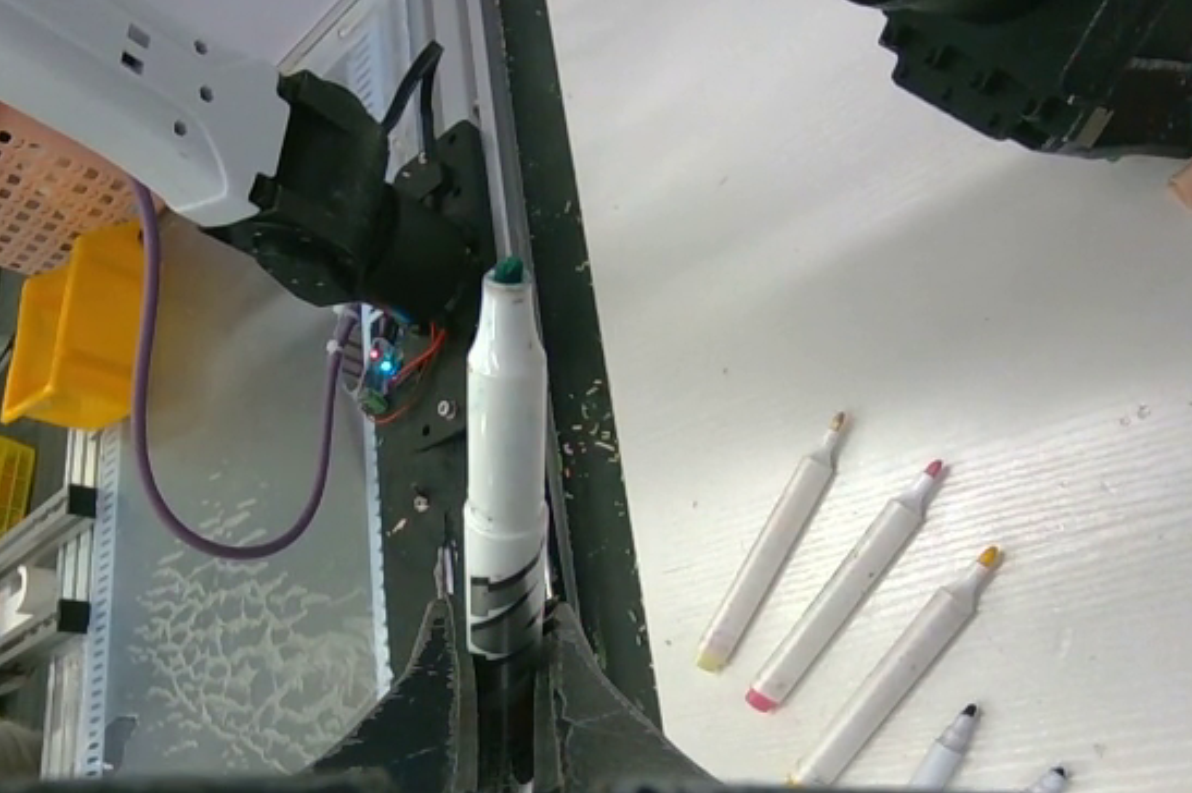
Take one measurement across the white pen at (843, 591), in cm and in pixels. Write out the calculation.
Actual size ≈ 11.1 cm
Opposite edges: (755, 706), (942, 465)
Size in the image = √((942 − 755)² + (706 − 465)²) = 305 px
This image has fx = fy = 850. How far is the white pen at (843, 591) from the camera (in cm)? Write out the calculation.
Distance from the camera = focal length × actual size ÷ size in the image = 850 × 11.1 ÷ 305 = 30.9 cm
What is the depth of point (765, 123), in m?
0.376
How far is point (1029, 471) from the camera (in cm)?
27.9
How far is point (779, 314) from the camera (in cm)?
35.3
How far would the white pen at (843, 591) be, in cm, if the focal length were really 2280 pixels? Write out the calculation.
Distance from the camera = focal length × actual size ÷ size in the image = 2280 × 11.1 ÷ 305 = 83.0 cm
